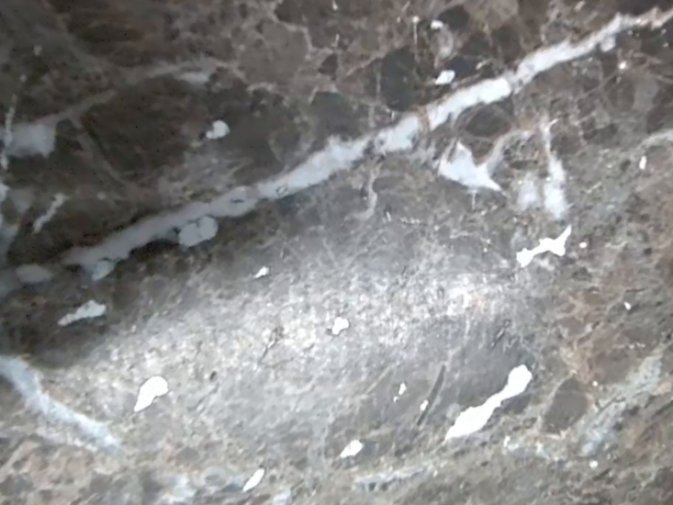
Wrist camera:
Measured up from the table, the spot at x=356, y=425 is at 0 inches.
